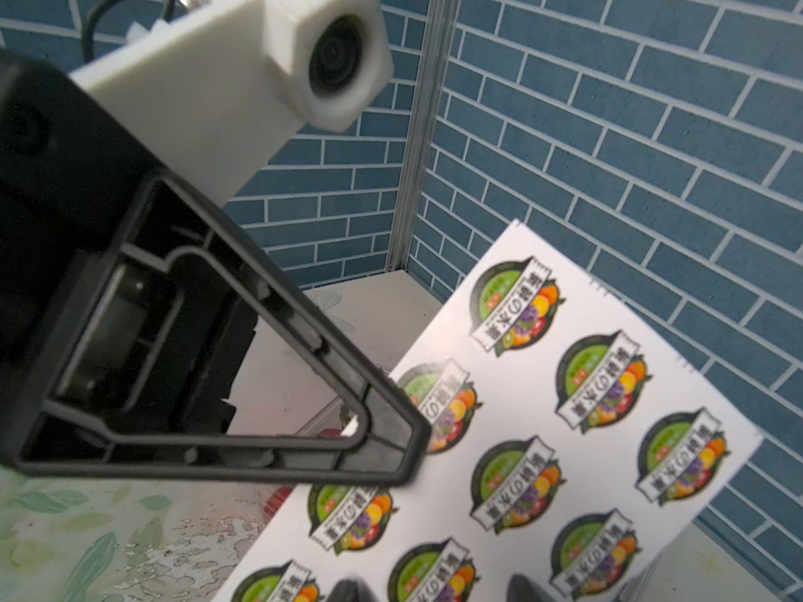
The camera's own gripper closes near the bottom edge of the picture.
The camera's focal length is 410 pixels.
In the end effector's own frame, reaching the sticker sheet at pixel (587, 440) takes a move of 3.9cm right, 2.7cm up and 1.8cm forward.
